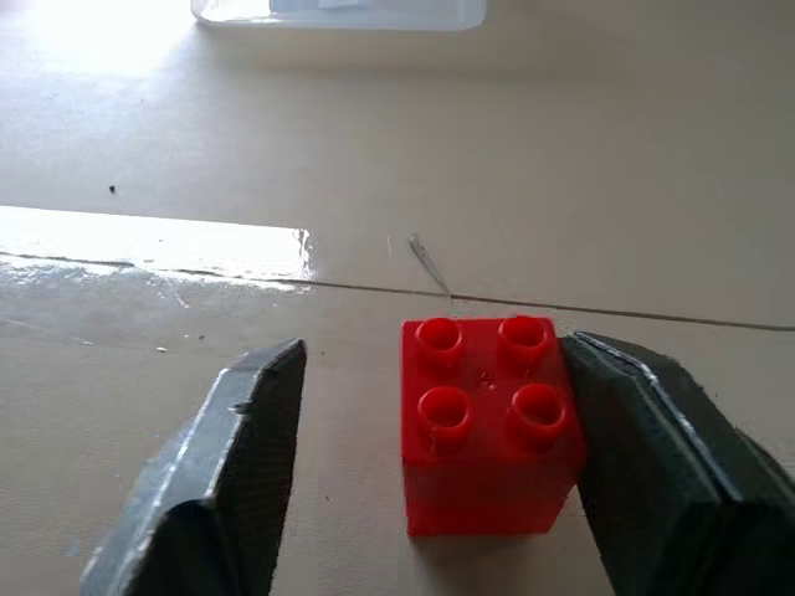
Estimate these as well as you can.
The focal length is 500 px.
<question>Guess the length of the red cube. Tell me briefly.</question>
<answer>Maybe 0.047 metres.</answer>
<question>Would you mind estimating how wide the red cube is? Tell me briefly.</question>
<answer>About 0.031 metres across.</answer>
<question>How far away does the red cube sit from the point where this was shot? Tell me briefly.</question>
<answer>Around 0.085 metres.</answer>
